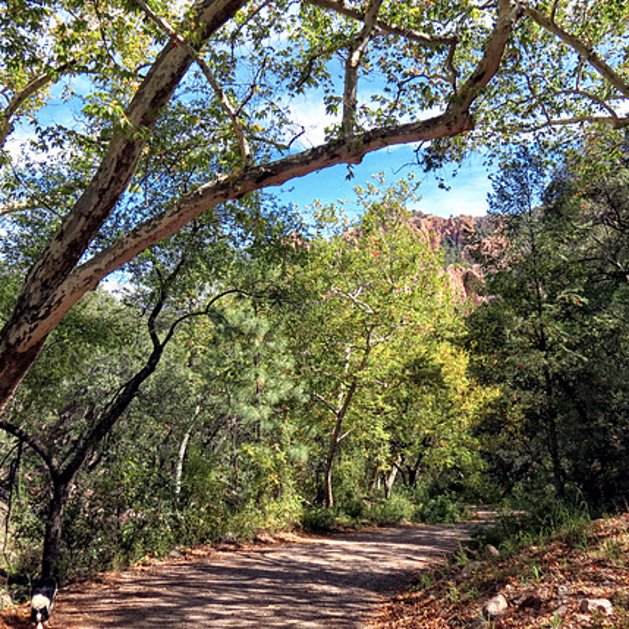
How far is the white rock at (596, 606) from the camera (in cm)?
366.5
